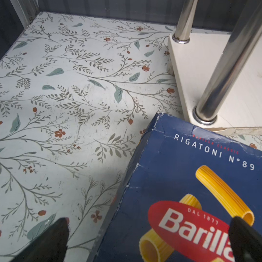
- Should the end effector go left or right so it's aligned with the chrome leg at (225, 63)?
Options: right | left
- right
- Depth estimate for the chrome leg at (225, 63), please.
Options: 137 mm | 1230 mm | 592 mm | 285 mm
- 137 mm
